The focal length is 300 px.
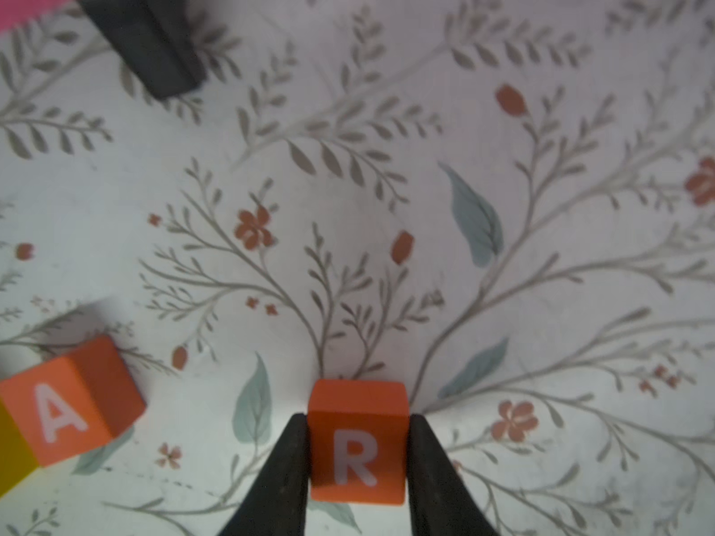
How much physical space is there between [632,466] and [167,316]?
168 millimetres

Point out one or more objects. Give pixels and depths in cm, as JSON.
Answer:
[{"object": "block", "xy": [56, 413], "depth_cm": 9.5}]

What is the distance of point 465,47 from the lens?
3.36 inches

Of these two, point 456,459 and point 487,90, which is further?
point 456,459

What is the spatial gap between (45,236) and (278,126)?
8.7 cm

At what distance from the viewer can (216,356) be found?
10.5 centimetres

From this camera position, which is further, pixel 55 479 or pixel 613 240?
pixel 55 479

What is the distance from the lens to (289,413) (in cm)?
10.7

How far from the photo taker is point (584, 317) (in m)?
0.097

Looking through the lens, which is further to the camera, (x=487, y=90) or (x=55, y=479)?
(x=55, y=479)

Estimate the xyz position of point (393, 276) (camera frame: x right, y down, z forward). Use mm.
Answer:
(12, 2, 97)

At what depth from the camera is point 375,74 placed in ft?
0.287

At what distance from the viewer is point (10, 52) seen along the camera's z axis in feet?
0.299

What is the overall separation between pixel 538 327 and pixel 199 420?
0.122m

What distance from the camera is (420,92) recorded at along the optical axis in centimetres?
8.8

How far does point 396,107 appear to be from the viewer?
8.9cm

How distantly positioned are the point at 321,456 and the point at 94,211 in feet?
0.337

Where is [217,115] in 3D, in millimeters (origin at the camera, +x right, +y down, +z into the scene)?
(-43, -44, 91)
